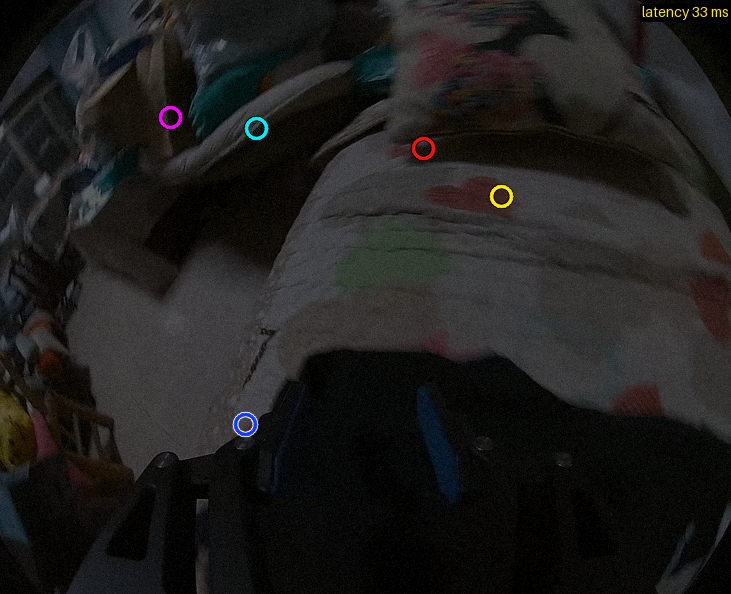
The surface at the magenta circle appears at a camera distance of 44cm.
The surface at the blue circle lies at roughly 21cm from the camera.
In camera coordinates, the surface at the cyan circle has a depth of 38cm.
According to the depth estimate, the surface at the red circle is 32cm from the camera.
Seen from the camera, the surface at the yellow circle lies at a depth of 25cm.
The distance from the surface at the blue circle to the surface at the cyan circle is 43cm.
